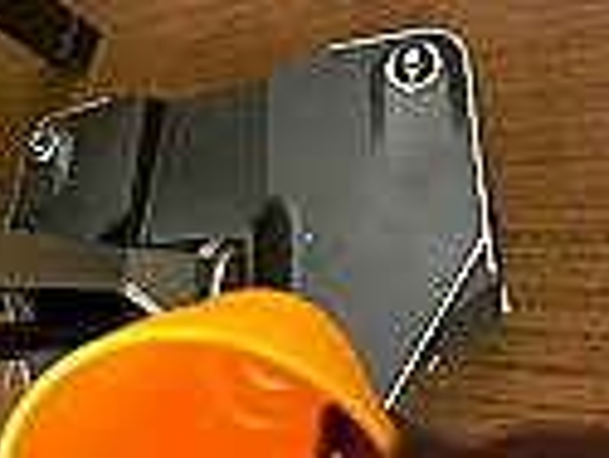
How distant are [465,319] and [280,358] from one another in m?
0.39

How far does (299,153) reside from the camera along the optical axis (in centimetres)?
49.6

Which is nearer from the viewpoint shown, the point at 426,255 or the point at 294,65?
the point at 426,255

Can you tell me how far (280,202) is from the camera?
486 mm

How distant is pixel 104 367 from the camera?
0.396 ft

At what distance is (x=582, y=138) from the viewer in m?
0.54

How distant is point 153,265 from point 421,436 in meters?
0.30

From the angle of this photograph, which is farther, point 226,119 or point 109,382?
point 226,119

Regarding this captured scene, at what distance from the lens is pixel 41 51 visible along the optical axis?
2.939 ft

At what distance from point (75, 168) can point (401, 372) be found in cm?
52.1

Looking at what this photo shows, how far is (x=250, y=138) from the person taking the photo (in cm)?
57.2

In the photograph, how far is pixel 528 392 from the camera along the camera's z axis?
51.7 cm

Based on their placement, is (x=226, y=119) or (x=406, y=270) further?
(x=226, y=119)

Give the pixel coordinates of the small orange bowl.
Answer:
(187, 382)

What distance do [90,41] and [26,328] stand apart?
85.9 cm

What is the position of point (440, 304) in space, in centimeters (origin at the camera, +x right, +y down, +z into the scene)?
(12.5, 7.0, 40.8)

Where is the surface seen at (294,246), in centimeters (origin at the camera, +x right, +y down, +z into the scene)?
(-1.1, 1.8, 46.6)

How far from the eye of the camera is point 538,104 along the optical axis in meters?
0.55
